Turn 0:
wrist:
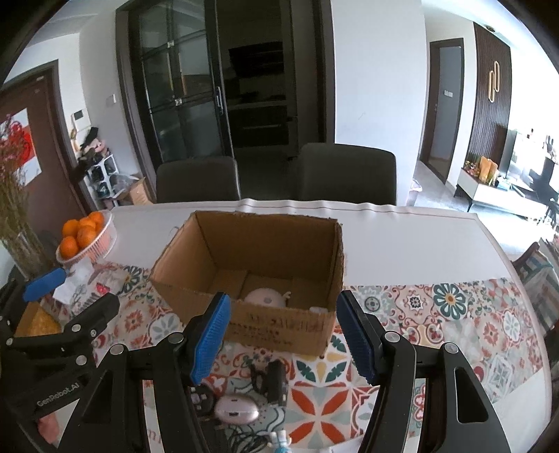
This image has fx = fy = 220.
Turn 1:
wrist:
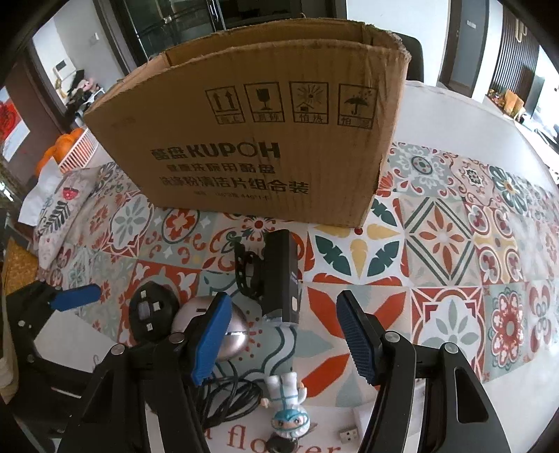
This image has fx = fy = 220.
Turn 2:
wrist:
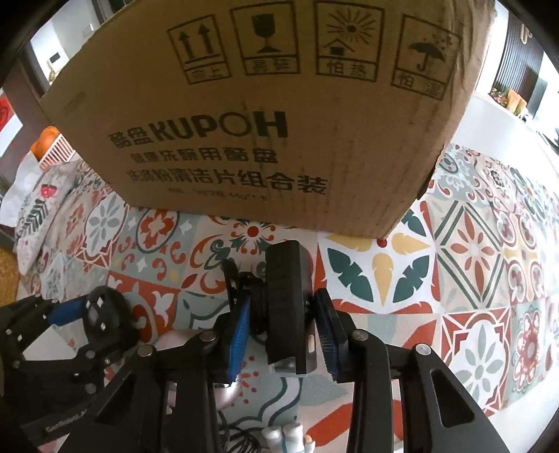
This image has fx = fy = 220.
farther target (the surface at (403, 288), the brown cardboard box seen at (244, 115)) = surface at (403, 288)
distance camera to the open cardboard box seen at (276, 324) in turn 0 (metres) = 0.22
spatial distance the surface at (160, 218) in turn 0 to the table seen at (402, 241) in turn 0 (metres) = 0.70
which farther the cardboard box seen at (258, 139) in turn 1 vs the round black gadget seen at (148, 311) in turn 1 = round black gadget
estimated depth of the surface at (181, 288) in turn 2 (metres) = 0.14
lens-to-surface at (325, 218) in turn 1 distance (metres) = 0.17
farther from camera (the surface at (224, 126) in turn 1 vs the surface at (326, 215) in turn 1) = surface at (326, 215) in turn 1
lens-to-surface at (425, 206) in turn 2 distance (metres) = 0.15
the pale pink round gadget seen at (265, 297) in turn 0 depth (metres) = 0.34
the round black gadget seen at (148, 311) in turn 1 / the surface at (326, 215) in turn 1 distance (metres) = 0.17
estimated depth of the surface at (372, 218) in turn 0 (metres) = 0.54
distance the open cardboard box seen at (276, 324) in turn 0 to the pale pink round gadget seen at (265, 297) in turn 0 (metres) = 0.12
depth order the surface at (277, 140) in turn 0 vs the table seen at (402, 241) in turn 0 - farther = surface at (277, 140) in turn 0
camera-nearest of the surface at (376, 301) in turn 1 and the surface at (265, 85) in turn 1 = surface at (265, 85) in turn 1
